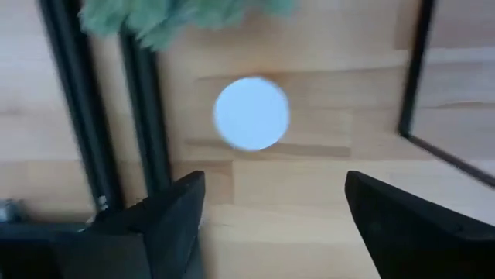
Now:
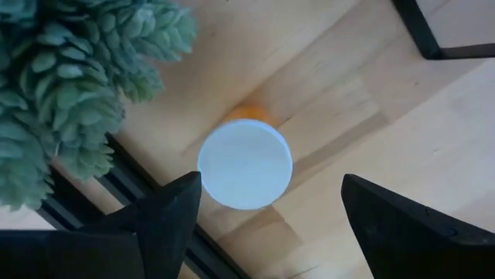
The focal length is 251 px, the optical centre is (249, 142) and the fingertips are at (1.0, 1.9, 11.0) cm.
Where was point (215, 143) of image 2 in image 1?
[242, 89]
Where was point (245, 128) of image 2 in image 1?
[269, 92]
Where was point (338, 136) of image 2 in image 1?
[312, 145]
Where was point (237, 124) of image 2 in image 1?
[266, 87]
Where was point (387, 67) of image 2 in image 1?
[372, 121]
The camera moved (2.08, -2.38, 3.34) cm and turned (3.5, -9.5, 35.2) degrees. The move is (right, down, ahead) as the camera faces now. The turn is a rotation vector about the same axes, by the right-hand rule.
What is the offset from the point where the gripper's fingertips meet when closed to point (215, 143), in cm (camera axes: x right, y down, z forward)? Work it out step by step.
In image 1: (242, 89)
Lens distortion: small
Corrected for the turn = (242, 89) rotated by (-3.5, 9.5, -35.2) degrees = (257, 105)
Parallax in x = 257 − 215 = 42 px
Pixels from centre = 257 − 249 = 8 px
Depth = (focal length × move right − pixels from centre × move ahead) / parallax = (251 × 2.08 − 8 × 3.34) / 42 = (522.08 − 26.72) / 42 = 495.36 / 42 = 11.8 cm
Right of the camera = (x − centre x) × depth / focal length = (215 − 249) × 11.8 / 251 = -1.6 cm
Down from the camera = (y − centre y) × depth / focal length = (143 − 142) × 11.8 / 251 = 0.0 cm
From the fingertips = (right, down, depth) − fingertips = (-1.6, 0.0, 11.8) − (1.0, 1.9, 11.0) = (-2.6, -1.9, 0.8) cm
If I closed now, would that point be between the fingertips? maybe
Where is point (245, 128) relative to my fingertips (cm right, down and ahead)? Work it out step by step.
In image 1: (269, 92)
Lens distortion: small
Corrected for the turn = (269, 92) rotated by (-3.5, 9.5, -35.2) degrees = (280, 91)
Parallax in y = 91 − 128 = -37 px
Pixels from centre = 91 − 142 = -51 px
Depth = (focal length × move down − pixels from centre × move ahead) / parallax = (251 × (-2.38) − (-51) × 3.34) / (-37) = (-597.38 − (-170.34)) / (-37) = -427.04 / (-37) = 11.5 cm
Right of the camera = (x − centre x) × depth / focal length = (245 − 249) × 11.5 / 251 = -0.2 cm
Down from the camera = (y − centre y) × depth / focal length = (128 − 142) × 11.5 / 251 = -0.6 cm
From the fingertips = (right, down, depth) − fingertips = (-0.2, -0.6, 11.5) − (1.0, 1.9, 11.0) = (-1.2, -2.5, 0.5) cm
If I closed now, would that point be between the fingertips? no
